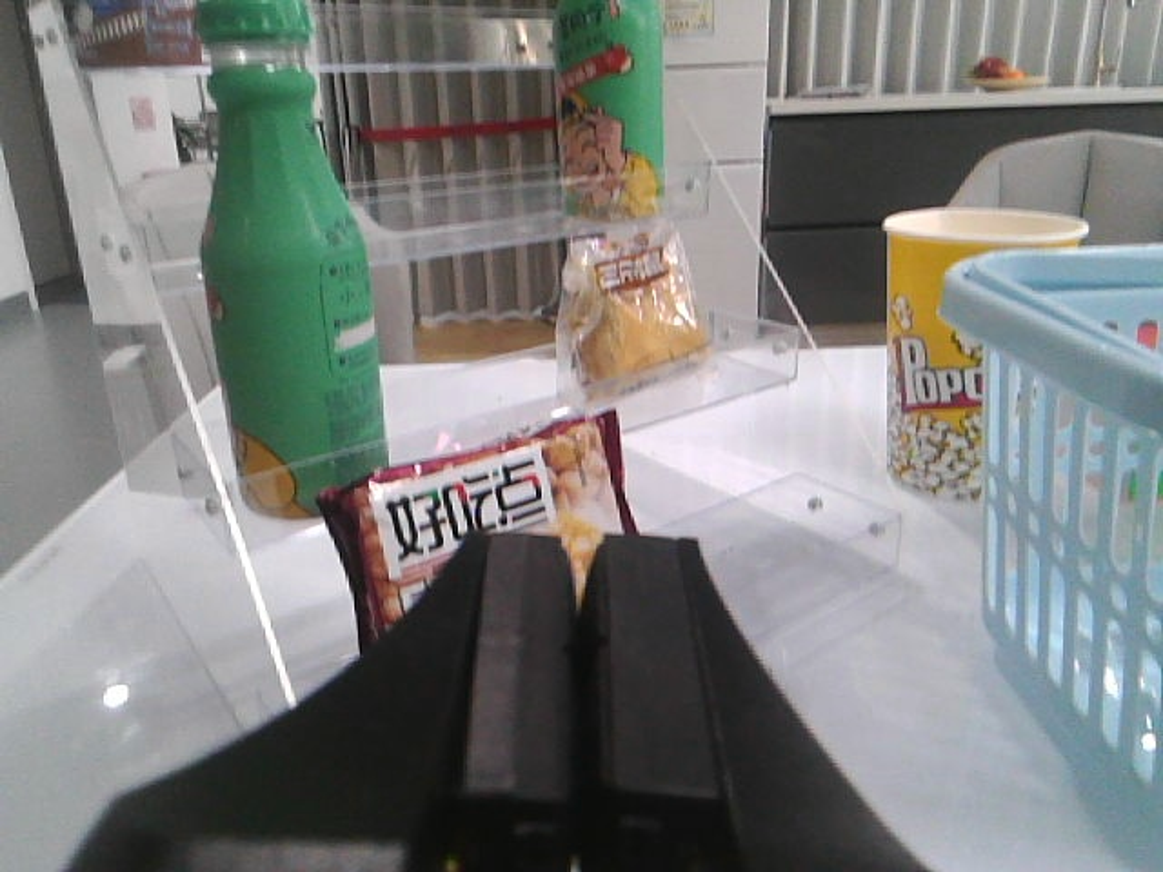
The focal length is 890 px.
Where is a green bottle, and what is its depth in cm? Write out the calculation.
Position in the image: (284, 253)
Edge pixels: (202, 266), (362, 241)
Size in the image = √((362 - 202)² + (266 - 241)²) = 162 px
Real size ≈ 6.2 cm
Distance = focal length · real size / size in the image = 890 · 6.2 / 162 = 34.1 cm
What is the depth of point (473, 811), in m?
0.072
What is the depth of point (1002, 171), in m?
1.614
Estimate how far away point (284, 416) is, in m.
0.365
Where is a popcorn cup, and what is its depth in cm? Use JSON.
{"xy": [934, 362], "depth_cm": 57.2}
